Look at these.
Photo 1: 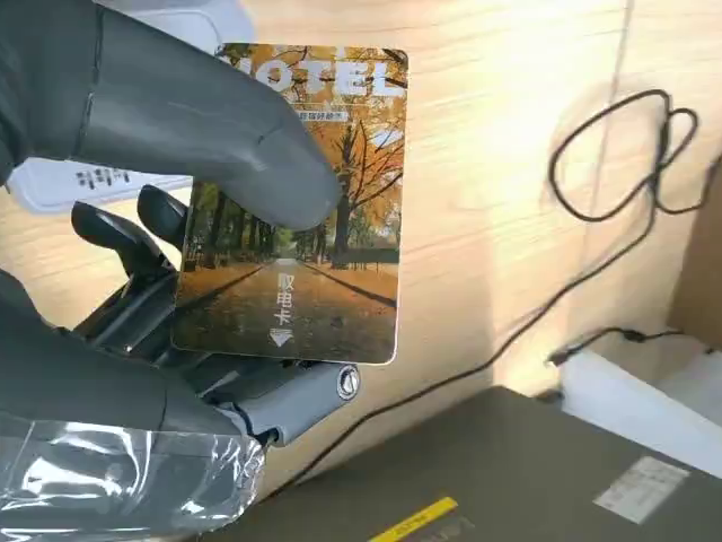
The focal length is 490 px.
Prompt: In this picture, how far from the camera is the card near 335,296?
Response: Somewhere near 0.119 meters.

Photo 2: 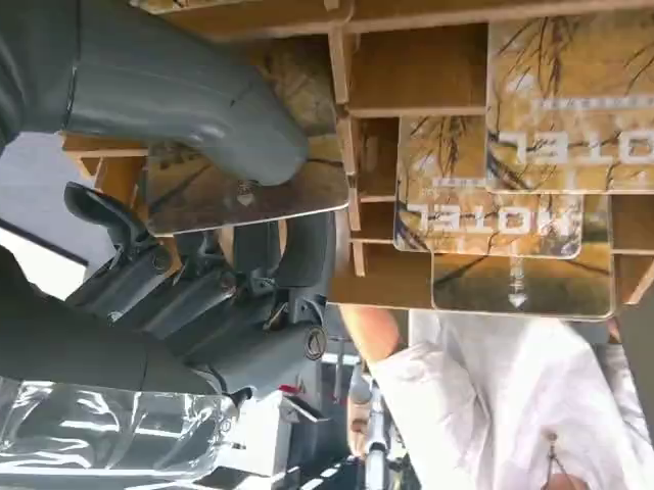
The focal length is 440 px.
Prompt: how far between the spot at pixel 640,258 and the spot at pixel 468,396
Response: roughly 0.694 meters

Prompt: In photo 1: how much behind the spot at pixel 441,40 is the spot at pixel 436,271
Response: 0.087 meters farther.

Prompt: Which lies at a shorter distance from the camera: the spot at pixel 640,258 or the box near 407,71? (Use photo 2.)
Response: Pretty sure it's the box near 407,71.

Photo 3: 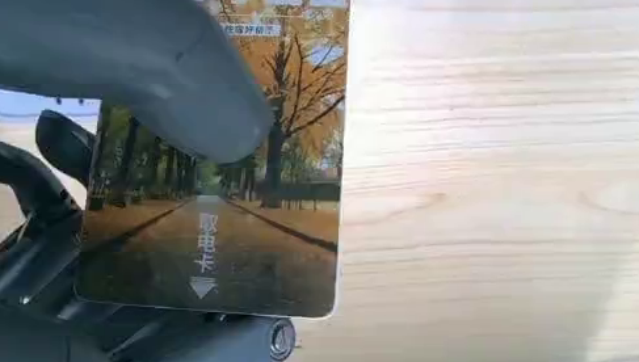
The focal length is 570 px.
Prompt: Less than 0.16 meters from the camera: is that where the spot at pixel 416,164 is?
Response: No.

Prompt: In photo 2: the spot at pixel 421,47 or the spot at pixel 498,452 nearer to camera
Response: The spot at pixel 421,47, I think.

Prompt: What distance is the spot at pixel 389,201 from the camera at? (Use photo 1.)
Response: The depth is 0.121 meters.

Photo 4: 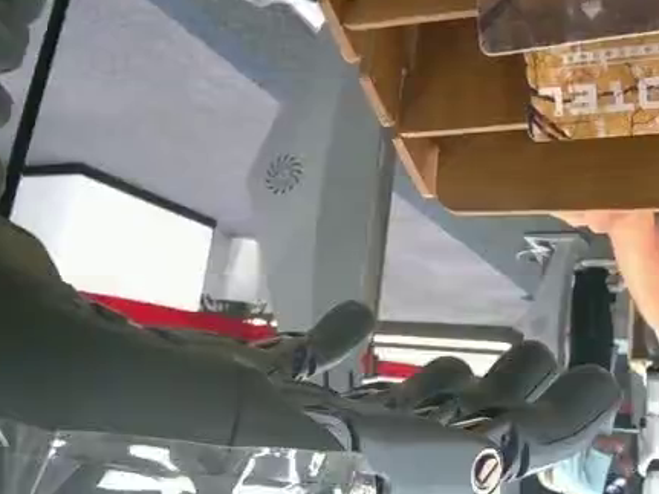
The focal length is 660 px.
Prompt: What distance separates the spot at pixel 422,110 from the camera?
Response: Estimated at 0.209 meters.

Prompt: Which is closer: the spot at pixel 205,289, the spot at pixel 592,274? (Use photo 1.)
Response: It looks like the spot at pixel 205,289 is nearer.

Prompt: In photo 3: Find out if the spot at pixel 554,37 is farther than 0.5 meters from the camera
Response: No.

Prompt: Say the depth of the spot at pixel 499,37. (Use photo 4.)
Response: The camera is 0.151 meters from the spot at pixel 499,37.

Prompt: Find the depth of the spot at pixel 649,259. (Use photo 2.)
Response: It's about 0.164 meters away.

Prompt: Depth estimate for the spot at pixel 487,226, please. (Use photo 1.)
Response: Roughly 0.446 meters.

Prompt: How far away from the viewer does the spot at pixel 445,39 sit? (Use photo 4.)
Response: 0.211 meters.

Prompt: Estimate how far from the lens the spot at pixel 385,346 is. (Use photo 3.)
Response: It's roughly 0.392 meters from the lens.

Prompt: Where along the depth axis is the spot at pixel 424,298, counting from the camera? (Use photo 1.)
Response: Its depth is about 0.441 meters.

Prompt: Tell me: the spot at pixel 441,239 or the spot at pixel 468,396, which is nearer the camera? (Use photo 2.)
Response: The spot at pixel 441,239 is the nearer one.

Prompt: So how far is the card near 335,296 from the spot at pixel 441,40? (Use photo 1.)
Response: Estimated: 0.289 meters.

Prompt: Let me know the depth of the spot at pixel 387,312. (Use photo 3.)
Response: I'd say 0.371 meters.

